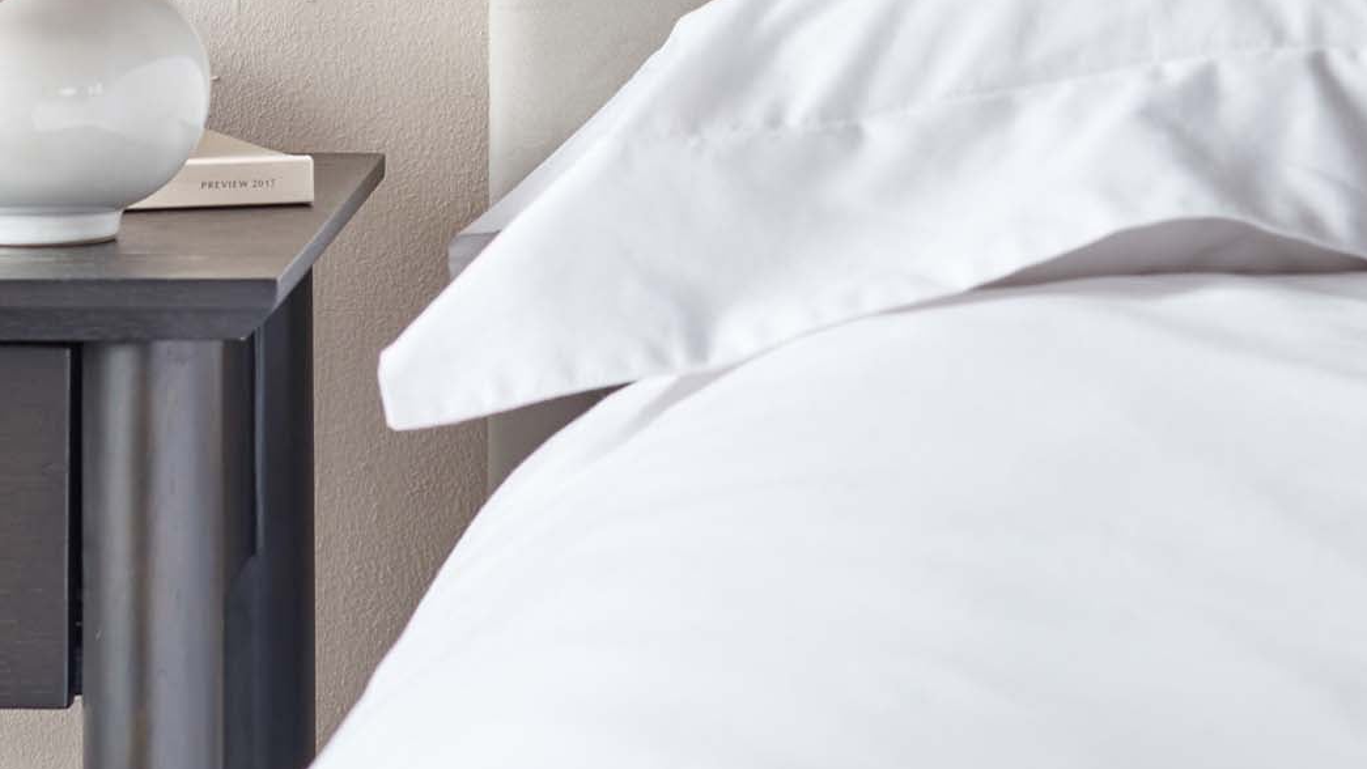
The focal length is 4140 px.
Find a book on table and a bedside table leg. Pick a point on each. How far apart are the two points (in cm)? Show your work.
Book on table: at (237, 175), depth ≈ 212.5 cm
Bedside table leg: at (151, 662), depth ≈ 194.0 cm
Offset across the image ≈ 21.0 cm
Depth offset = 212.5 − 194.0 = 18.5 cm
Distance = √(offset across the image² + depth offset²) = √(21.0² + 18.5²) = 28.0 cm
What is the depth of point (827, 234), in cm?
180.3
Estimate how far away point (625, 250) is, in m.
1.798
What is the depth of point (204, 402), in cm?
196.2
